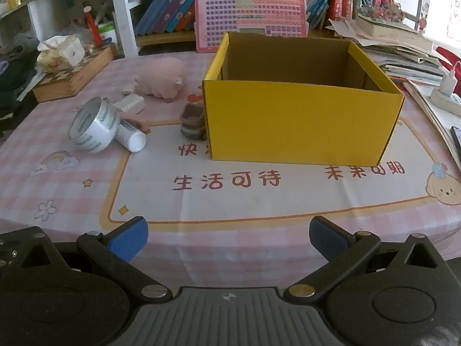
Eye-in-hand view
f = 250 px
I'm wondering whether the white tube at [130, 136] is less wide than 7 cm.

Yes.

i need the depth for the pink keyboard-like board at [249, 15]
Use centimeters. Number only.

62.1

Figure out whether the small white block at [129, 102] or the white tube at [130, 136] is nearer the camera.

white tube

